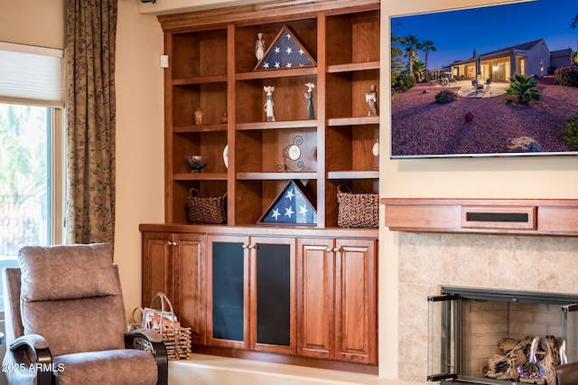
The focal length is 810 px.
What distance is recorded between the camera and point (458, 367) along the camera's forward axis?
4.77 meters

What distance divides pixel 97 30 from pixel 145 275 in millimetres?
1810

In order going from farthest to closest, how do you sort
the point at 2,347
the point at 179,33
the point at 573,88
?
1. the point at 179,33
2. the point at 2,347
3. the point at 573,88

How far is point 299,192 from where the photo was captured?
5.71 meters

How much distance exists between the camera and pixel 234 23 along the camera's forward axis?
232 inches

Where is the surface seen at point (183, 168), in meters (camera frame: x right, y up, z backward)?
(-0.82, 0.19, -6.29)

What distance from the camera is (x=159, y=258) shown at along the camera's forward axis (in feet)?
19.5

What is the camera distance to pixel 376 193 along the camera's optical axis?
18.1ft

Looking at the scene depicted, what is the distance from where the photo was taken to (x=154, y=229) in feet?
19.5

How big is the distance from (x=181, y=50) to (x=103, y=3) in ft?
2.64

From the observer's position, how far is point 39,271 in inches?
186

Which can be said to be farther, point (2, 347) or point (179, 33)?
point (179, 33)

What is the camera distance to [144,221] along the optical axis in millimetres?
6051

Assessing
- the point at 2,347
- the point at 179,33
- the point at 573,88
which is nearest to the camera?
the point at 573,88

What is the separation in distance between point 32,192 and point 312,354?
215cm

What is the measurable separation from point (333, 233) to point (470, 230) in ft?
3.24

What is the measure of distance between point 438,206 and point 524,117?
2.27 feet

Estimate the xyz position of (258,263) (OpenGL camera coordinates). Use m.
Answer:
(-0.21, -0.49, -5.53)

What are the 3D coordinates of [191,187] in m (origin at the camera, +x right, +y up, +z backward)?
(-0.78, 0.04, -6.42)

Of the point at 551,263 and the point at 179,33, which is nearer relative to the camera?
the point at 551,263

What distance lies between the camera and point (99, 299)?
496 centimetres

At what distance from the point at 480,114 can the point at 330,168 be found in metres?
1.28

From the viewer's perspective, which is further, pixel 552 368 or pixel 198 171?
pixel 198 171
